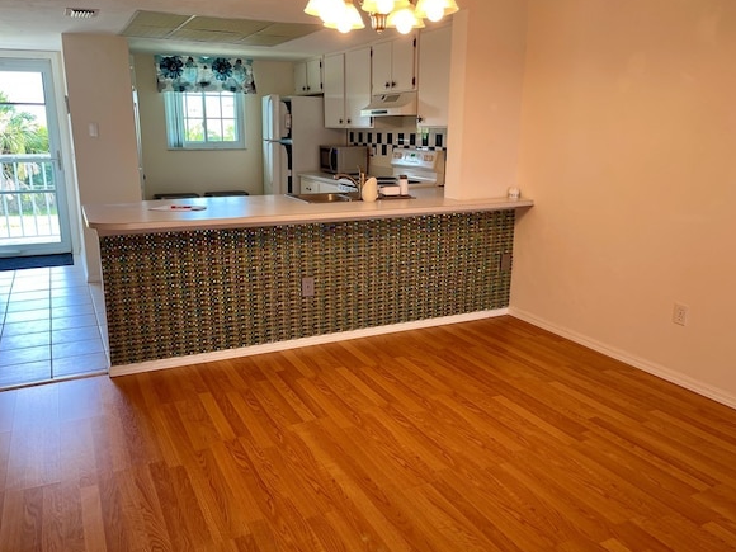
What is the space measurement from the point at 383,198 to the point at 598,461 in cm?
213

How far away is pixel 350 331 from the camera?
12.3 ft

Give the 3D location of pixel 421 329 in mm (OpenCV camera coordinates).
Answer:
(366, 363, 3955)

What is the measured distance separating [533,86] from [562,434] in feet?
7.44

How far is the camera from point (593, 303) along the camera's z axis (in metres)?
3.57

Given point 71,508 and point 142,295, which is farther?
point 142,295

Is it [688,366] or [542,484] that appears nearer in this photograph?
[542,484]

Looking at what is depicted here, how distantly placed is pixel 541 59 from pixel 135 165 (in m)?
3.34

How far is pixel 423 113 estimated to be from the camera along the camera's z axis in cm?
428

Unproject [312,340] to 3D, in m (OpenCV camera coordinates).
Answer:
(-0.35, 0.41, 3.62)

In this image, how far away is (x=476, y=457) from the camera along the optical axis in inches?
94.8

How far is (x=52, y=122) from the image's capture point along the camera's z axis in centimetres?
573

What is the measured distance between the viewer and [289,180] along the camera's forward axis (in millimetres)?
6278

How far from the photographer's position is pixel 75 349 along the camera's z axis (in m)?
3.47

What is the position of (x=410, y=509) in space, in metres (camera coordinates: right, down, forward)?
(0.15, 0.83, 2.07)

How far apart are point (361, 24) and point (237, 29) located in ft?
9.03

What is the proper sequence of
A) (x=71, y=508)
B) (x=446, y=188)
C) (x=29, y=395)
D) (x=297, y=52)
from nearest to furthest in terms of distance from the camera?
(x=71, y=508) → (x=29, y=395) → (x=446, y=188) → (x=297, y=52)

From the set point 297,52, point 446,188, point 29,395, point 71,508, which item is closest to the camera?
point 71,508

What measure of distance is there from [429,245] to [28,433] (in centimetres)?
250

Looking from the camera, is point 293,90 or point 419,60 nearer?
point 419,60

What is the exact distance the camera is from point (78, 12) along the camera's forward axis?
3588 mm

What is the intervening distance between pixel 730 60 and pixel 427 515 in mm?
2416

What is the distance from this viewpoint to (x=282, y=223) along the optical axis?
3.25 m
